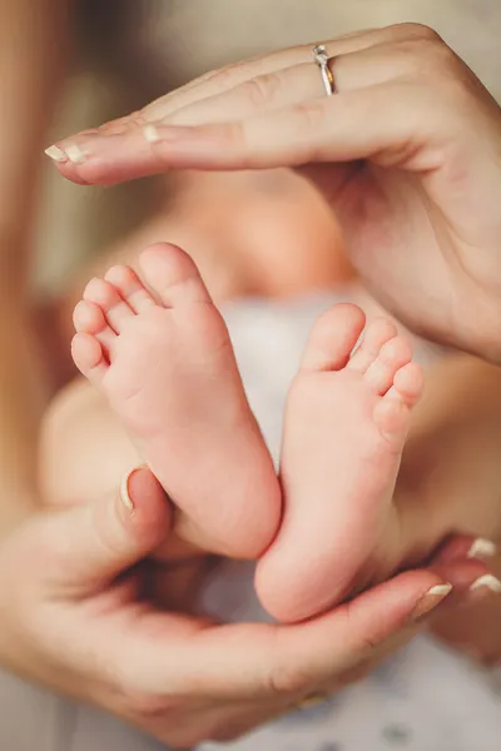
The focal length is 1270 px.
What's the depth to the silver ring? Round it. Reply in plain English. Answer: Looks like 0.31 meters.
